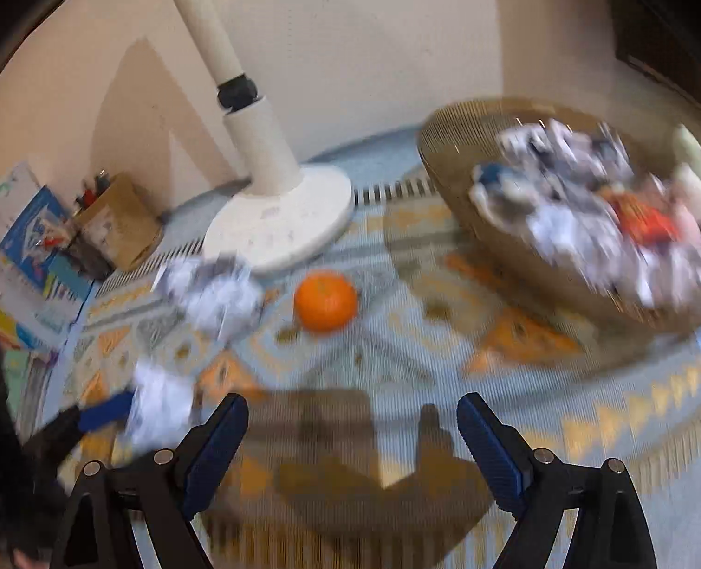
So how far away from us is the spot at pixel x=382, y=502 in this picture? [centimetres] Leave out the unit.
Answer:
9.8
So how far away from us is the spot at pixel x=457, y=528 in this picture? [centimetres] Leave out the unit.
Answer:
8.0
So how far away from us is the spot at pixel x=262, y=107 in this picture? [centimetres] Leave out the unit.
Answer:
23.2
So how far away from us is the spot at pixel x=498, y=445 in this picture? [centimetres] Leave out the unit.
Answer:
6.7
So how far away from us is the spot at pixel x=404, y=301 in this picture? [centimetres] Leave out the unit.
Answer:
16.3
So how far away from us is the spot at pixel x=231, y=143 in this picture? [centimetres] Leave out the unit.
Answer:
31.5
